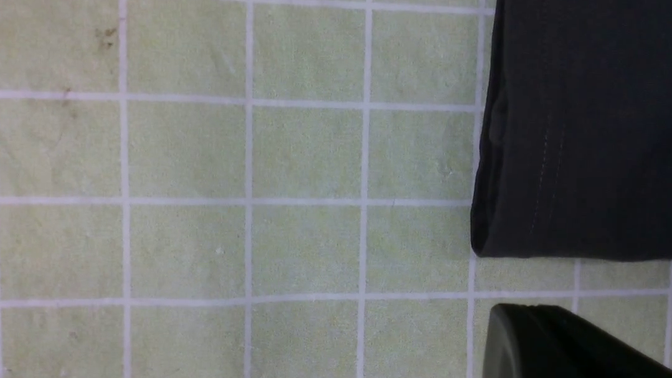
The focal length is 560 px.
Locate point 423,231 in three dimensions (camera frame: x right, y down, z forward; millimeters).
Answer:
(36, 18, 235)

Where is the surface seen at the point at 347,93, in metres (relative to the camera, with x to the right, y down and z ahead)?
(0.005, -0.038, 0.226)

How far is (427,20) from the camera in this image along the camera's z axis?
9.02 inches

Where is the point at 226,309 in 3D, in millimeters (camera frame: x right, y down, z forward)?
(-44, 48, 222)

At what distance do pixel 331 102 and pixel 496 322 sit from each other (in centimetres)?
13.2

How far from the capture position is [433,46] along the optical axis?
230 millimetres

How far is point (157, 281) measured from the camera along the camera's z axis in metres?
0.217

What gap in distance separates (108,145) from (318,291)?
0.100 metres

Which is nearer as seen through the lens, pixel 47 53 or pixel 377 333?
pixel 47 53

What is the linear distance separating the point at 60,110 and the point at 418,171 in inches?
5.55

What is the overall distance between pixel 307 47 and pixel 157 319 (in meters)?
0.122

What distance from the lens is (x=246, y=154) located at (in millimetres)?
221

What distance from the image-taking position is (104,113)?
212mm

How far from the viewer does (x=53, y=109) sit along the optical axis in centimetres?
20.9

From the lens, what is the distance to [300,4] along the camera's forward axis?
222 mm

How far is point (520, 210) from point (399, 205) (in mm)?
48

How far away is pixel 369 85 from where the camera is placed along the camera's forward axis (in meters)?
0.227

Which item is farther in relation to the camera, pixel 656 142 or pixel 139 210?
pixel 656 142

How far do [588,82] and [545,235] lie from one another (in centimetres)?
6.4

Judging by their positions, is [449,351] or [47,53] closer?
[47,53]

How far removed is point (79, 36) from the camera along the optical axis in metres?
0.209
